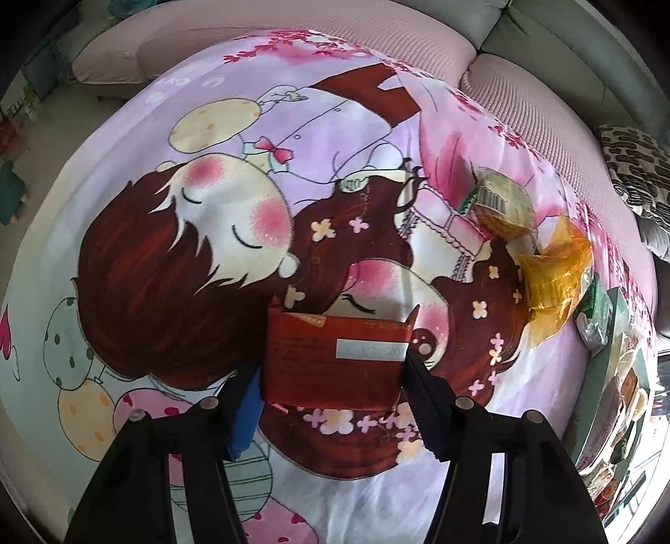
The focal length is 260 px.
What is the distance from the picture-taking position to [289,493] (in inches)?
4.06

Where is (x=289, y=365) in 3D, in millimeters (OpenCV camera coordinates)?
(-18, 32, 100)

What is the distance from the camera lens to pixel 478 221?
6.26 inches

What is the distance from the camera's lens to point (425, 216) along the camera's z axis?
0.154 metres

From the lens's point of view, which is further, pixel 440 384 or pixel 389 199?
pixel 389 199

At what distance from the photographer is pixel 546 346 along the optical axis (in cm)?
14.7

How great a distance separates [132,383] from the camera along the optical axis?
0.100m

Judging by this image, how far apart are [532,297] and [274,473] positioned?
18.9cm

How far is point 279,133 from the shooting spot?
143 mm

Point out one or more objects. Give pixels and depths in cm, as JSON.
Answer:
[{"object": "red snack packet", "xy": [335, 360], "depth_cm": 10.2}, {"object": "cartoon-print cloth", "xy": [209, 251], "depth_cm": 12.6}, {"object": "small yellow-green snack", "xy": [498, 204], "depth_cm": 14.6}]

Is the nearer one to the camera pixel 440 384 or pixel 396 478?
pixel 440 384

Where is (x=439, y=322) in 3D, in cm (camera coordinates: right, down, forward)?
(6.1, 2.0, 14.0)

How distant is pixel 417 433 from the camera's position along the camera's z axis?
0.123 m

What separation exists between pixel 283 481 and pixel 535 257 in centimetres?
20.0

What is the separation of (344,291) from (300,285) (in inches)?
0.92

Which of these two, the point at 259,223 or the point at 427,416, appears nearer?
the point at 427,416

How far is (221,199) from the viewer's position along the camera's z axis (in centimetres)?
13.1

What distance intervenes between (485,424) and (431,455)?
3.25 inches
